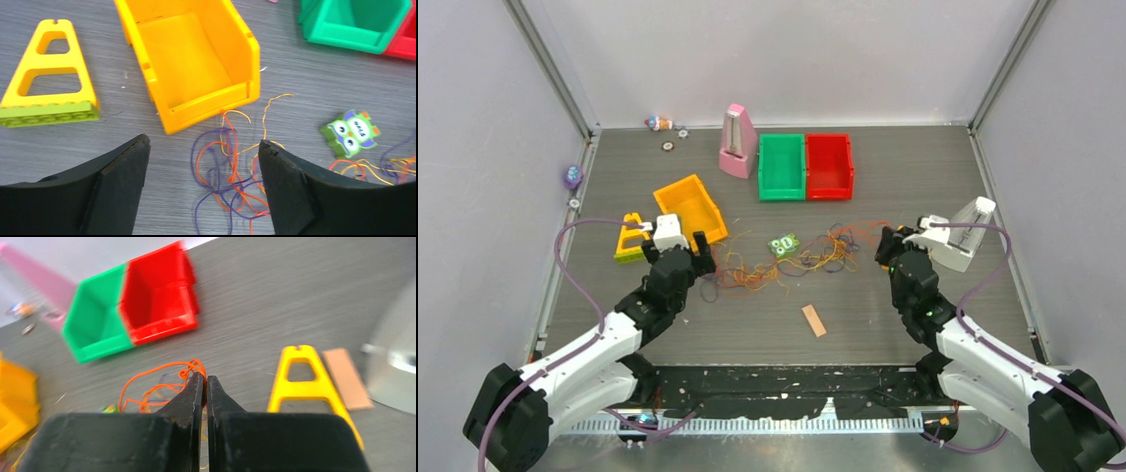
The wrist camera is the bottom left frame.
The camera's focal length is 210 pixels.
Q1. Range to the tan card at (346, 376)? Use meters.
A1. It's roughly 0.243 m from the lens.

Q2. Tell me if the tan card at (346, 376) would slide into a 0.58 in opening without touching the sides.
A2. no

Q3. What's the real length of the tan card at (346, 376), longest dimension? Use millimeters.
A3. Maybe 76 mm.

